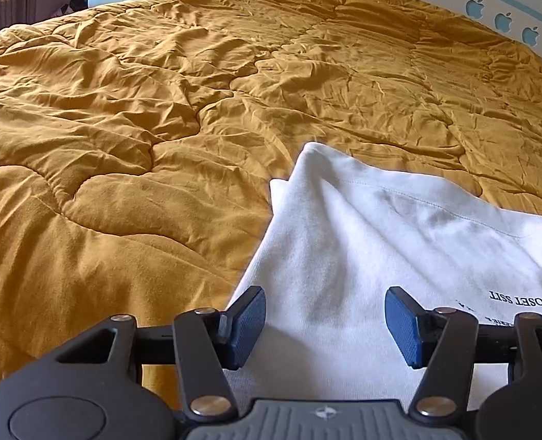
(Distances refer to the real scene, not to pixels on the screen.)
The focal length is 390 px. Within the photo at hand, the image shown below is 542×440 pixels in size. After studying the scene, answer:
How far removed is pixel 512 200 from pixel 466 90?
75.3 centimetres

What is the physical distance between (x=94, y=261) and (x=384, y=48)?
1.237m

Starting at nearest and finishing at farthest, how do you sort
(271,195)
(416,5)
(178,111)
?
(271,195), (178,111), (416,5)

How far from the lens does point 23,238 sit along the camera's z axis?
0.173 meters

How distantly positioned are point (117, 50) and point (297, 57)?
326mm

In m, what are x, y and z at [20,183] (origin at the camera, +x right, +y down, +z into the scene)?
(-0.155, -0.020, 0.199)

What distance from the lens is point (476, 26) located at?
139.4 cm

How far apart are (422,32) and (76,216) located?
1.601 meters

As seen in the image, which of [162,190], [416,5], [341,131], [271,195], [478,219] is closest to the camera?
[162,190]

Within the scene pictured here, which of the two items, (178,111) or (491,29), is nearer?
(178,111)

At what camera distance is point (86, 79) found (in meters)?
0.412

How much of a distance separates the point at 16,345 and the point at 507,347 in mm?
198

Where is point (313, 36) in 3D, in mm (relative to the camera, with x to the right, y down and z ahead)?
(104, -499, 965)

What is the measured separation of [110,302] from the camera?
0.169 meters

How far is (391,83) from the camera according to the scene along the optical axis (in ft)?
2.214

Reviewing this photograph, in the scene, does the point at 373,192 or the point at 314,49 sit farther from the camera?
the point at 314,49

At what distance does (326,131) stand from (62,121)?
296 mm

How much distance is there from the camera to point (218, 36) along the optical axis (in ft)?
2.269

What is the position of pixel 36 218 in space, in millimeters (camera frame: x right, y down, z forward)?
(-130, 1, 183)

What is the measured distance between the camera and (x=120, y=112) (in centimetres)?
34.8

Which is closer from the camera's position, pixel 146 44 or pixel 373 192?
pixel 373 192

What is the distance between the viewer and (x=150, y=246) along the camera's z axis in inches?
7.82

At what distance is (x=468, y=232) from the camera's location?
0.311 m
